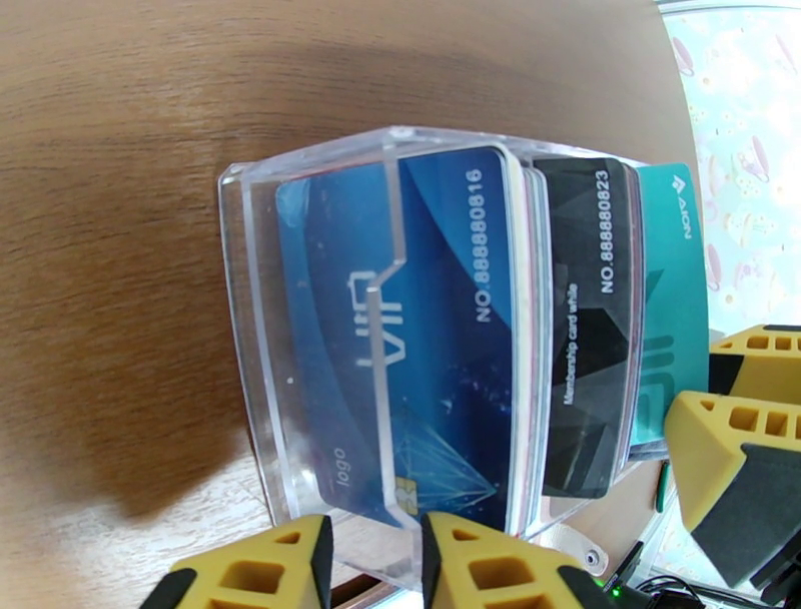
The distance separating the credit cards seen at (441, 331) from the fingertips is 1.9 inches.
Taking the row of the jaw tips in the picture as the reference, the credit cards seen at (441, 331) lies above it.
